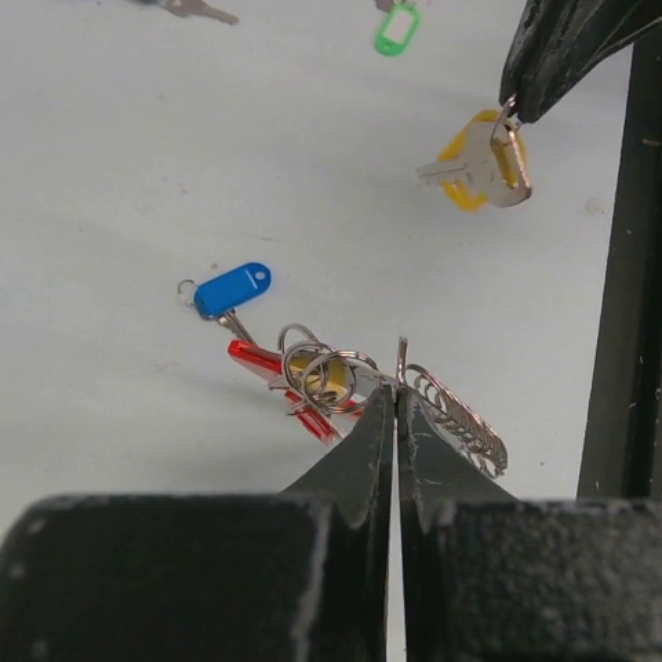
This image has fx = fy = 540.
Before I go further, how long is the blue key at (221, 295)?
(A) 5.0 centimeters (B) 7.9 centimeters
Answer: A
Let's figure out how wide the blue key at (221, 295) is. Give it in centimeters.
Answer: 2.2 centimeters
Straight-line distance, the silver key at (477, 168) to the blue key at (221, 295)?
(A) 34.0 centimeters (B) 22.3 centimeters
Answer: B
